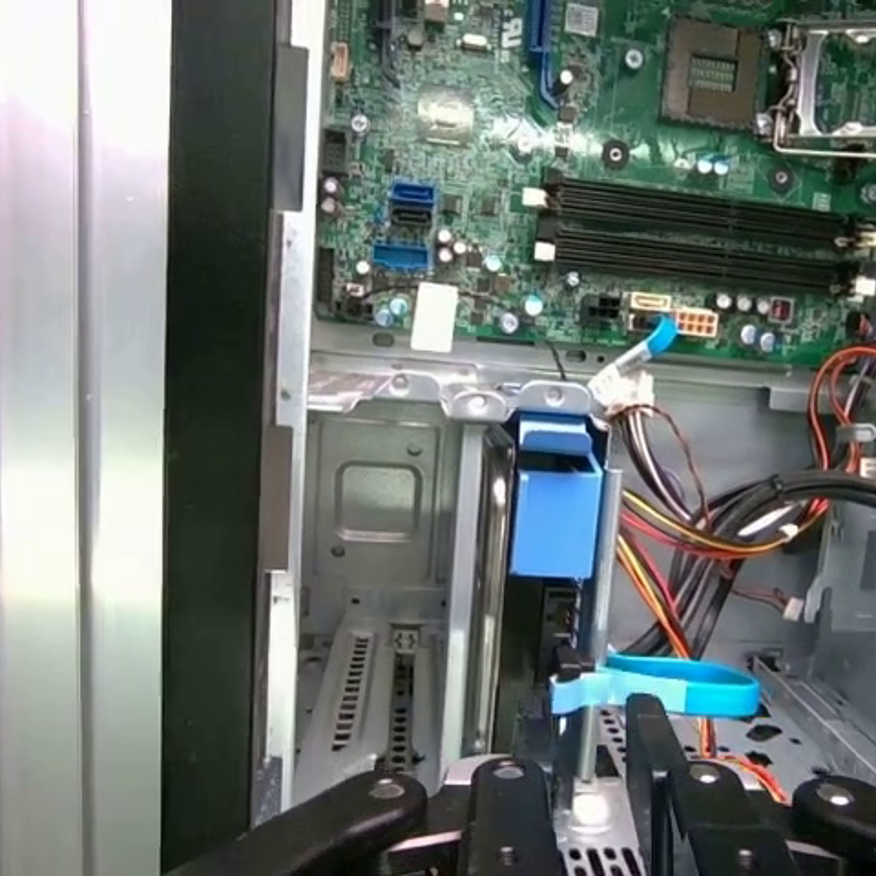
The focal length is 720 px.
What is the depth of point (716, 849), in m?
0.089
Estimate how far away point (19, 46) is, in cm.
28.1
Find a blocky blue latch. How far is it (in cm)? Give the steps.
Location: (561, 475)
Endpoints: (552, 577), (562, 417)
Size in pixels = sqrt((562 - 552)**2 + (577 - 417)**2) = 160 px
Real size ~ 4.0 cm
Distance = focal length * real size / size in pixels = 720 * 4.0 / 160 = 18.0 cm
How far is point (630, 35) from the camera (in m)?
0.301
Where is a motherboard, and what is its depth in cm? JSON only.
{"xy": [553, 172], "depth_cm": 28.7}
